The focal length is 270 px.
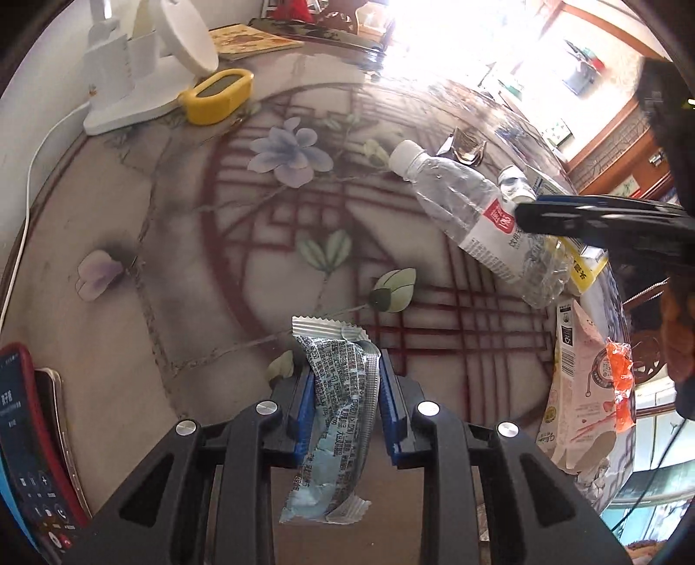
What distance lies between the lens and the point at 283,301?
14.9 centimetres

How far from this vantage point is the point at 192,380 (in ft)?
0.389

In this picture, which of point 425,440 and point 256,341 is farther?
point 256,341

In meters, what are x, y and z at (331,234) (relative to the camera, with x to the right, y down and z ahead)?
(-0.011, -0.039, 0.175)

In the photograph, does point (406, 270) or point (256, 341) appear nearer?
point (256, 341)

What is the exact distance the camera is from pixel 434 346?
164 millimetres

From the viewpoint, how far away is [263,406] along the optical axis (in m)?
0.076

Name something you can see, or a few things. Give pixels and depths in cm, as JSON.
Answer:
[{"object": "round bench", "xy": [182, 268], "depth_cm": 13.8}]

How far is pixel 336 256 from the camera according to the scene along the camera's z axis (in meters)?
0.170

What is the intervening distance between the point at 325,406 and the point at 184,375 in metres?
0.081

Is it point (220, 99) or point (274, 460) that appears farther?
point (220, 99)

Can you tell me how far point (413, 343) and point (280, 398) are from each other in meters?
0.100

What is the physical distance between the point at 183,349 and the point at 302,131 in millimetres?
204

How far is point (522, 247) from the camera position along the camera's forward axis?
0.154 meters

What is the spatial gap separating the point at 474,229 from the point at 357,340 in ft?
0.379

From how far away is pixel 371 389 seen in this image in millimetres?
100

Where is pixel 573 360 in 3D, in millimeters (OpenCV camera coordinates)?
(209, 63, 176)

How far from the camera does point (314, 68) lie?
0.279 metres
